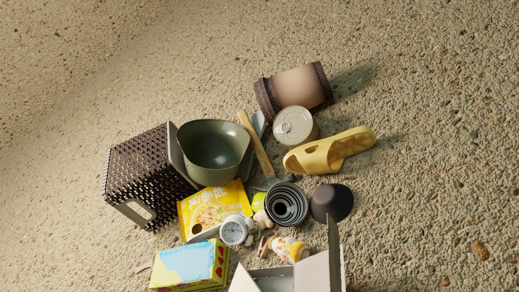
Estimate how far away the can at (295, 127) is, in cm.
114.9
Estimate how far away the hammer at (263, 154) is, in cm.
119.3
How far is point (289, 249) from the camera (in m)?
0.906
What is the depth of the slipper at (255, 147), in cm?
126.6
